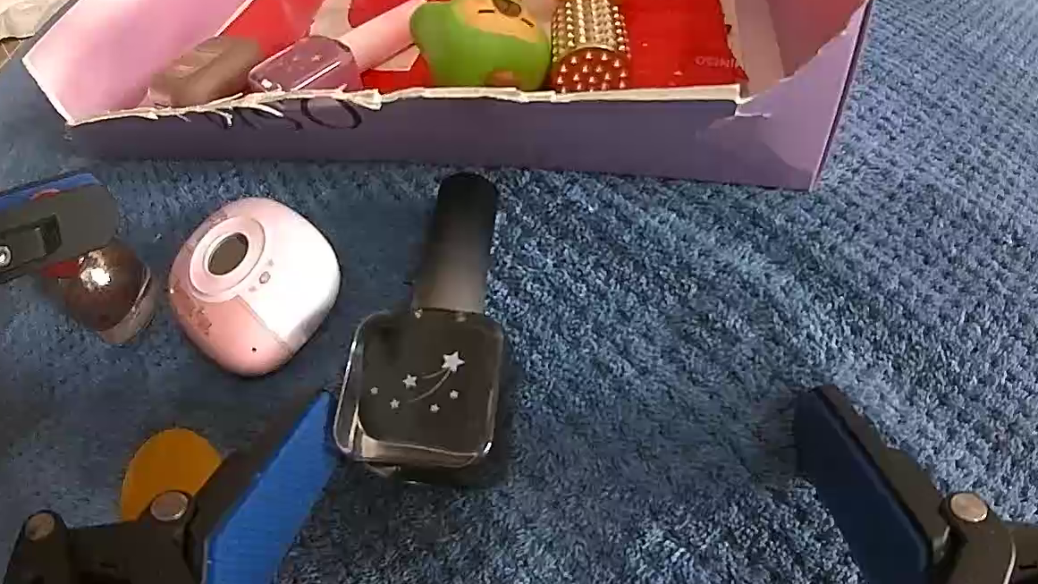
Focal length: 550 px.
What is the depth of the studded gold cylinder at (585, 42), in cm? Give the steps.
True size ~ 2.3 cm
Endpoints: (552, 42), (628, 42)
Size in the image = 628 - 552 = 76 px
Distance from the camera = focal length * true size / size in the image = 550 * 2.3 / 76 = 16.6 cm
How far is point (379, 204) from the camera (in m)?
0.158
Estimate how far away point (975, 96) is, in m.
0.172
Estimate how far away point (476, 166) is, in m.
0.163
